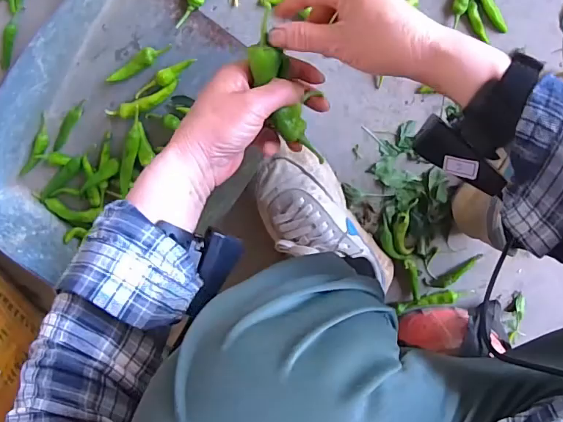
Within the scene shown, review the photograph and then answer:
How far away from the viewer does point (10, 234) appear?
0.447 metres

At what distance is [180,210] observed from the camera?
314mm

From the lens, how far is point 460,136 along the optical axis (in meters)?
0.284

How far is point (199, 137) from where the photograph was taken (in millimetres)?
312

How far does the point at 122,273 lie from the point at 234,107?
0.445ft

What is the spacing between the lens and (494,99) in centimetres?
24.5

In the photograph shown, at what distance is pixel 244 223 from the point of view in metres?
0.514

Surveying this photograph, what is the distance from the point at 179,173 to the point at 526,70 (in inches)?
9.44

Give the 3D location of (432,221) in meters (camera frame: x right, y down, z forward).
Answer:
(0.189, 0.013, 0.545)

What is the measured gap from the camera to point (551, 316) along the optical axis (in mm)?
650

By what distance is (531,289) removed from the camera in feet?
2.013

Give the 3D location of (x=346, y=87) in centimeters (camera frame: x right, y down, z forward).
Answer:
(7.0, -13.7, 48.2)

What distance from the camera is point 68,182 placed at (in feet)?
1.685

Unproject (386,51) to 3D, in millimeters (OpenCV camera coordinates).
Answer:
(66, -103, 272)

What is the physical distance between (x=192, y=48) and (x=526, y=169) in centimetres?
35.3

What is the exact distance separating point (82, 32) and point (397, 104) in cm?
36.2
